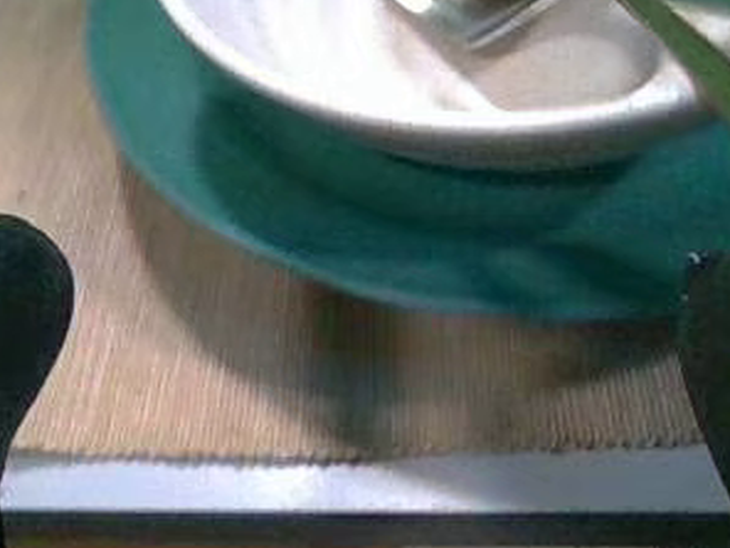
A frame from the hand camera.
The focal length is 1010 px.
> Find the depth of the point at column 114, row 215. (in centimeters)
24.9 cm, roughly.
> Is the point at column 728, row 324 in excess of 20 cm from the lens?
no
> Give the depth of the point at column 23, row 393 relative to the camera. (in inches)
Estimated at 3.6 in.
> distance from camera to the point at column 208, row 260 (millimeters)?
234 mm, roughly.
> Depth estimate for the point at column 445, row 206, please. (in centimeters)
The camera is 22.3 cm from the point at column 445, row 206.
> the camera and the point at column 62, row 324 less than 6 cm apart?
no
